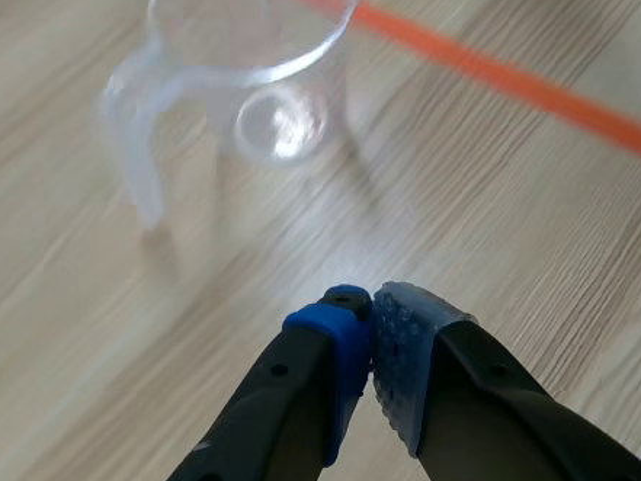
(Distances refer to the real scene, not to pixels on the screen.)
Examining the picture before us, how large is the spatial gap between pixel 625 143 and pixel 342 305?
0.258m

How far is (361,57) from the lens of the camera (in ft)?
1.171

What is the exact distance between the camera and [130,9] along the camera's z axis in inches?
16.05

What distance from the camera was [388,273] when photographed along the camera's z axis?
279 millimetres

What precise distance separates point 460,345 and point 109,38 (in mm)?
376

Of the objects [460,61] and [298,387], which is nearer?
[298,387]

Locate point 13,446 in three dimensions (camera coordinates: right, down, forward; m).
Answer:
(-0.141, 0.095, 0.255)

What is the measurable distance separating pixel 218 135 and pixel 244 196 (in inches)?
1.90

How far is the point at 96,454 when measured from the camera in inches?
9.80

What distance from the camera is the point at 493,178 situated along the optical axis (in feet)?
0.988

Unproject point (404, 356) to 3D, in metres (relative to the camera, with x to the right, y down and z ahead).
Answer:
(0.016, 0.022, 0.105)

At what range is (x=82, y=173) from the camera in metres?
0.336

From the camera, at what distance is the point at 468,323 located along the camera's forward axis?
0.319ft

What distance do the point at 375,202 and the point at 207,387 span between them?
4.97 inches

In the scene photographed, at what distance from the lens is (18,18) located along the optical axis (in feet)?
1.369

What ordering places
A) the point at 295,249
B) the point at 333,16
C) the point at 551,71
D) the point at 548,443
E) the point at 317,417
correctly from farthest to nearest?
the point at 333,16 > the point at 551,71 > the point at 295,249 > the point at 317,417 > the point at 548,443

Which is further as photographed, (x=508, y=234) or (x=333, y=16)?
(x=333, y=16)
